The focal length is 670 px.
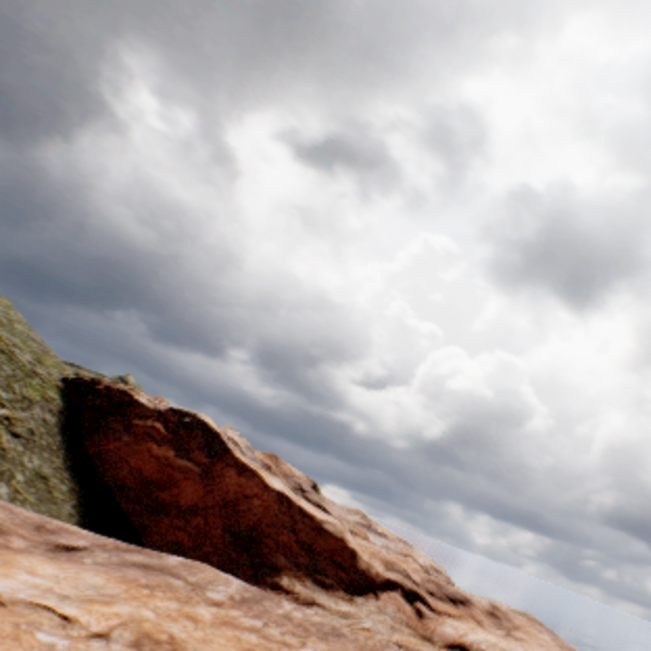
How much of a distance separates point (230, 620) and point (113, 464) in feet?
70.3

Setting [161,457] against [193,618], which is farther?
[161,457]

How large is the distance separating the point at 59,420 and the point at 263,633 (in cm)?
2495

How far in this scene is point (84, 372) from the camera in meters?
66.4

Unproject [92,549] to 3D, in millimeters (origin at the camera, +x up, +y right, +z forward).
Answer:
(-9272, -9154, 27969)

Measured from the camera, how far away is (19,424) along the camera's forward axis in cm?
4074

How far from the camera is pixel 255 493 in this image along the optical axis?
42.5 m

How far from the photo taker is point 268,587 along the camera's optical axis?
3886cm

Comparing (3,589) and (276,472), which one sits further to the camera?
(276,472)

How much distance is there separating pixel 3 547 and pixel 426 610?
93.1 feet

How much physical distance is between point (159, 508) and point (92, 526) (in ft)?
15.7

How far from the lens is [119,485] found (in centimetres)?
4307

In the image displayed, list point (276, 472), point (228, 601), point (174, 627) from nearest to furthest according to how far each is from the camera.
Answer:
point (174, 627) < point (228, 601) < point (276, 472)

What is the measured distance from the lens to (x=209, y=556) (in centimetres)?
3937

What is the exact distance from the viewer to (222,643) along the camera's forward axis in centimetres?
2256

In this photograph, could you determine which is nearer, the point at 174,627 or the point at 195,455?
the point at 174,627

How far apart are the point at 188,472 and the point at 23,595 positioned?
21.2 metres

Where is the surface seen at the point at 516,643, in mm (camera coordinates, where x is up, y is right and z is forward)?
(-23563, 14010, 45314)

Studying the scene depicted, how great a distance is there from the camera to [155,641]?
21.6 meters

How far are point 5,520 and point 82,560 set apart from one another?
3.53m

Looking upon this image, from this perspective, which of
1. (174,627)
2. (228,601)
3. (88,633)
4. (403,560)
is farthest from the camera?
(403,560)

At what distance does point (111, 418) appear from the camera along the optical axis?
151 feet

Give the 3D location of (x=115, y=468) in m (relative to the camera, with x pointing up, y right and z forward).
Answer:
(-9.26, -12.68, 43.48)
